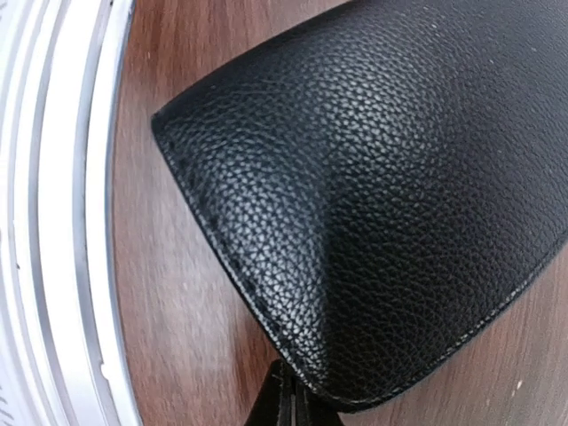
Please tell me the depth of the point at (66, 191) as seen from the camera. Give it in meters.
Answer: About 0.102 meters
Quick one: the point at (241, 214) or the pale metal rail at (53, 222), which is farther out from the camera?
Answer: The pale metal rail at (53, 222)
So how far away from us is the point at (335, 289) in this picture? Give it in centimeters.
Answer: About 6.9 centimeters
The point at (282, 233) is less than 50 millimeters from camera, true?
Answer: No
